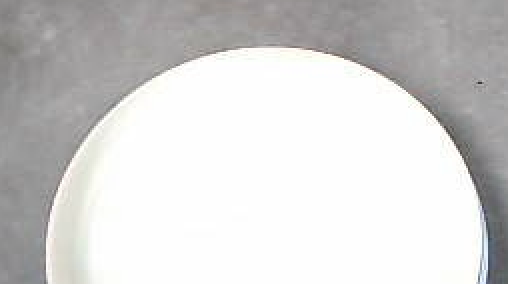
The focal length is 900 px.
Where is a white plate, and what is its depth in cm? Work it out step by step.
Pixel: (267, 239)
Edges: (49, 254), (485, 254)
Size in pixels = 485 - 49 = 436 px
Physical size ~ 20.9 cm
Depth = focal length * physical size / size in pixels = 900 * 20.9 / 436 = 43.1 cm
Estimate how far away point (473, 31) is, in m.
0.499
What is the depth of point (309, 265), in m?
0.436
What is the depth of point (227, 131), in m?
0.477
